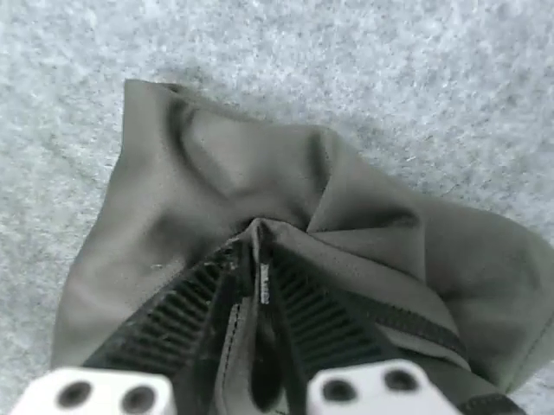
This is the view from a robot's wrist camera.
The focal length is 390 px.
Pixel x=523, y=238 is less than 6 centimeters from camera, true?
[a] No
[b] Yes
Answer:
[a] No
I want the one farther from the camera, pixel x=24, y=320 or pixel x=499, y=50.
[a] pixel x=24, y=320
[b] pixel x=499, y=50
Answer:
[a] pixel x=24, y=320
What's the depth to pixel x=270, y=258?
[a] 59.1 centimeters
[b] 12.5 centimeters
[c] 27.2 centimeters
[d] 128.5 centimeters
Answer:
[b] 12.5 centimeters
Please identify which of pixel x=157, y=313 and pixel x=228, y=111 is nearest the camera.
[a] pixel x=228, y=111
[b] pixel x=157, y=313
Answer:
[b] pixel x=157, y=313
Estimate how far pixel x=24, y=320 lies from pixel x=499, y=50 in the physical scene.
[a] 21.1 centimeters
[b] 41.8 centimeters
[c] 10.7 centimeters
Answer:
[a] 21.1 centimeters
